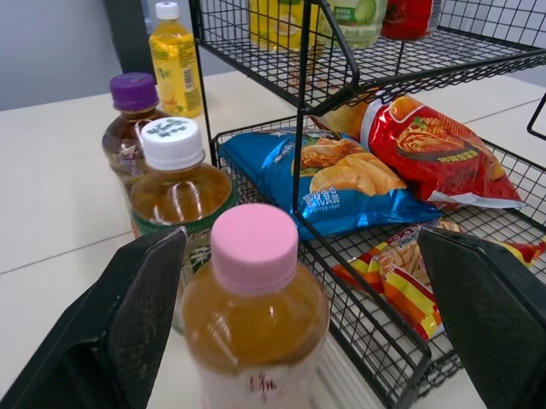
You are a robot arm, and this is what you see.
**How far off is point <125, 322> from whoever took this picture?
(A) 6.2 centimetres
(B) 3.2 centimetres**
A

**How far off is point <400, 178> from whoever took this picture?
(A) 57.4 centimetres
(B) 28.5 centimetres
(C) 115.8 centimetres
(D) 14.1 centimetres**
B

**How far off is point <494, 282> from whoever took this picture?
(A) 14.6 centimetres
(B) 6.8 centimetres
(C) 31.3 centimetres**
B

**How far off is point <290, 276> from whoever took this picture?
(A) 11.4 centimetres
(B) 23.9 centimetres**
A

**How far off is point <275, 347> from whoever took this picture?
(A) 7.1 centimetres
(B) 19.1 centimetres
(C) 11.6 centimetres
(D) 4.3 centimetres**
C

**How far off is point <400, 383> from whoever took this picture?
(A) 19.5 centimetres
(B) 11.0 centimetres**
A

